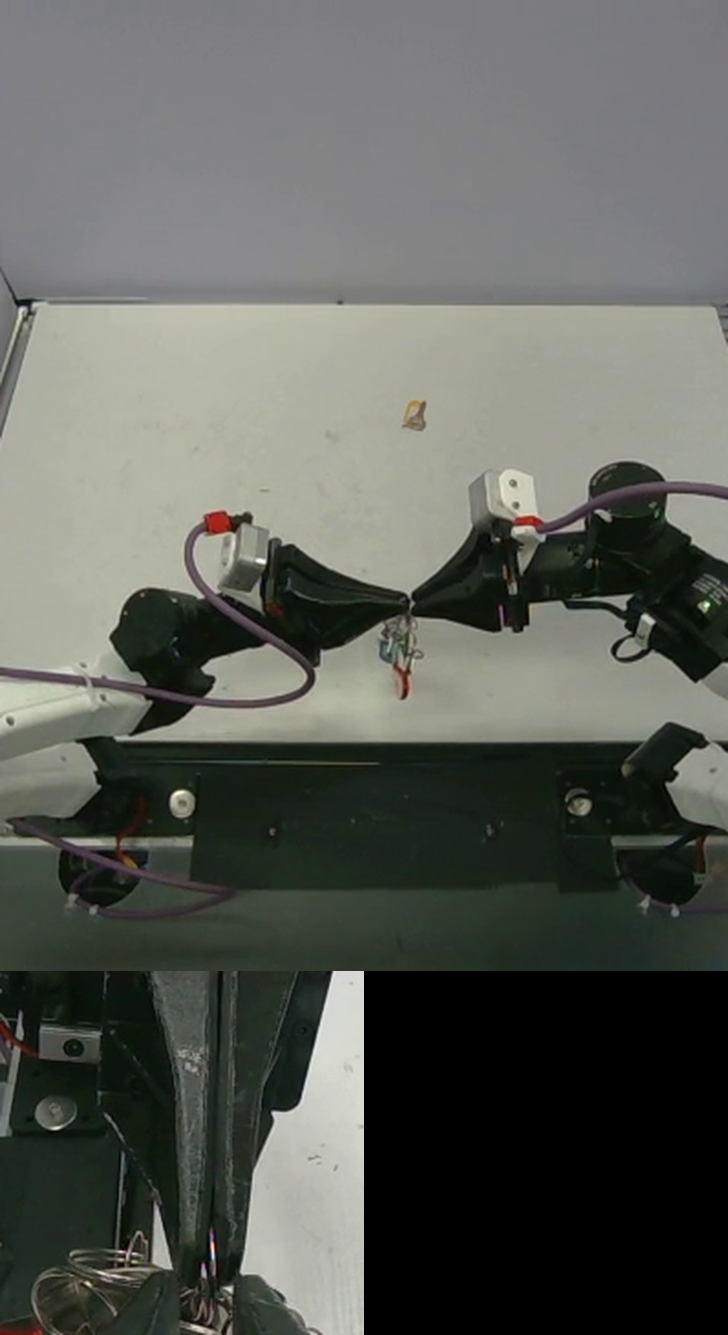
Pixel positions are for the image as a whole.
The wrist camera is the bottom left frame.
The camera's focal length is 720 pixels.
Question: So is the point at <363, 1048> further from the camera than 69 centimeters, would you say?
A) Yes
B) No
Answer: B

Question: How far away from the viewer does the point at <209, 1026> sit?
A) 7.5 centimeters
B) 32.8 centimeters
C) 15.7 centimeters
D) 68.5 centimeters
Answer: C

Question: Roughly how far is the point at <355, 1026> from the point at <209, 1026> in the actual scene?
A) 11.1 centimeters
B) 81.7 centimeters
C) 42.0 centimeters
D) 21.6 centimeters
Answer: C

Question: What's the range from the camera to the point at <266, 1169>?
A) 79.5 centimeters
B) 48.9 centimeters
Answer: B

